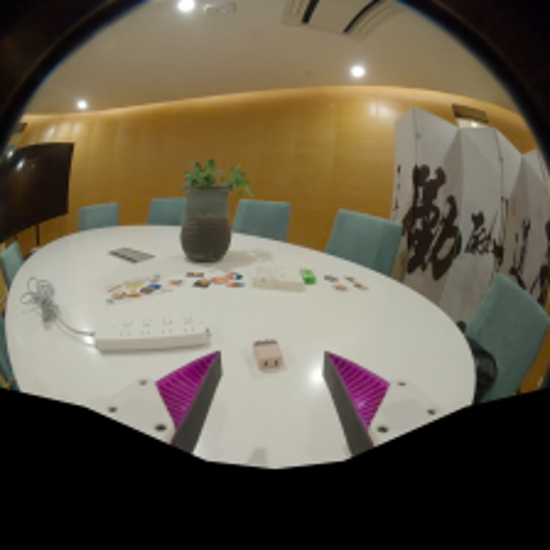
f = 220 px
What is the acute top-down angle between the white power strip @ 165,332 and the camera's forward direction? approx. 64 degrees
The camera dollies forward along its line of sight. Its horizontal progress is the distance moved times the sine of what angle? approx. 69 degrees
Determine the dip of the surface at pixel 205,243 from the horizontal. approx. 89 degrees
